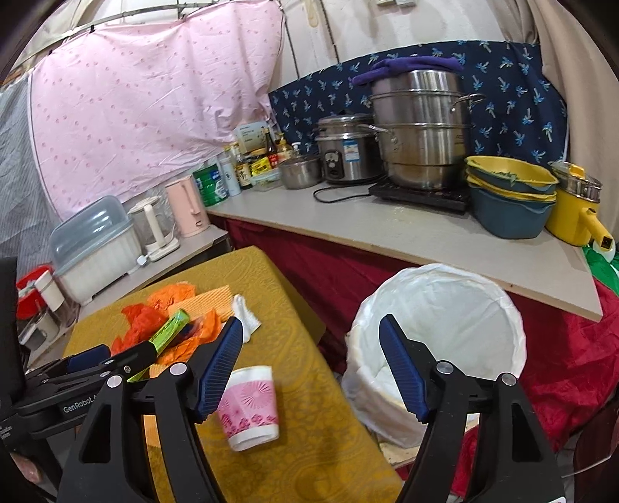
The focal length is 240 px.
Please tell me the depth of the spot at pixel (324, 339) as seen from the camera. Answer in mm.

1014 millimeters

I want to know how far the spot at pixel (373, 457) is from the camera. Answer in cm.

17 centimeters

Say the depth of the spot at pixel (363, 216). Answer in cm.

58 centimeters

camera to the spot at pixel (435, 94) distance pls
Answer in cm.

39 centimeters

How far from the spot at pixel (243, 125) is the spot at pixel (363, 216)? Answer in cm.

99 centimeters

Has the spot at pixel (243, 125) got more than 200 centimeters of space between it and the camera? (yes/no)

No

